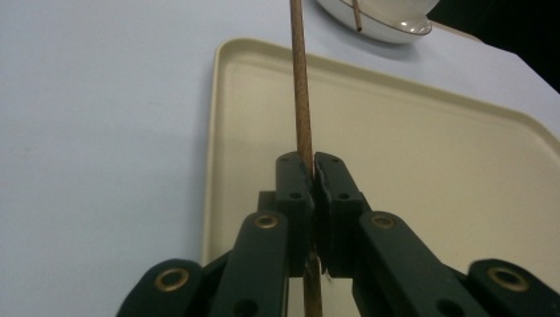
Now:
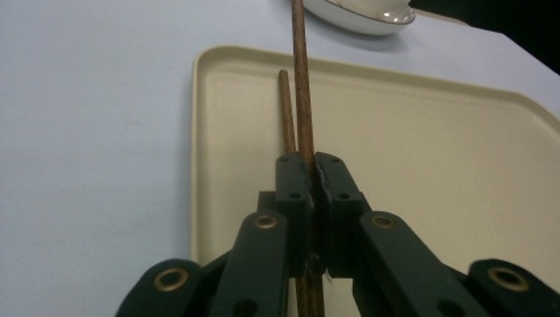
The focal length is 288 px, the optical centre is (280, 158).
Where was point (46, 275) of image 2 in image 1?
[70, 244]
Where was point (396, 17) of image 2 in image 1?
[413, 28]
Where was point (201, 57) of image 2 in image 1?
[223, 47]
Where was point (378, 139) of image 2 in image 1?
[387, 145]
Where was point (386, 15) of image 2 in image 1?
[403, 24]
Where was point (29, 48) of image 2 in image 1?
[57, 22]
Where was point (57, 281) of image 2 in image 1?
[79, 251]
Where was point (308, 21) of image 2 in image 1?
[326, 23]
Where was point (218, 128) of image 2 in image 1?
[236, 120]
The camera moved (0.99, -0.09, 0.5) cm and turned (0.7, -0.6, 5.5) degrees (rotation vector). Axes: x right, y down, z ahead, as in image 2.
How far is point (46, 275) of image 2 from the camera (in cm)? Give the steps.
Same point in image 1: (70, 244)
Lens distortion: small
With the camera's turn undone = (70, 244) rotated by (-0.7, 0.6, -5.5) degrees = (83, 267)
Disparity in x = 83 - 46 = 37 px
Pixels from centre = 83 - 280 = -197 px
Depth = (focal length * move right - pixels from centre * move ahead) / disparity = (288 * 0.99 - (-197) * 0.5) / 37 = (285.12 - (-98.5)) / 37 = 383.62 / 37 = 10.4 cm
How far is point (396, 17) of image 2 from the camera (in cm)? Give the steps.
Same point in image 1: (413, 28)
Lens distortion: small
With the camera's turn undone = (413, 28) rotated by (-0.7, 0.6, -5.5) degrees = (403, 19)
Disparity in x = 403 - 396 = 7 px, too small to triangulate
Depth: about 35.8 cm
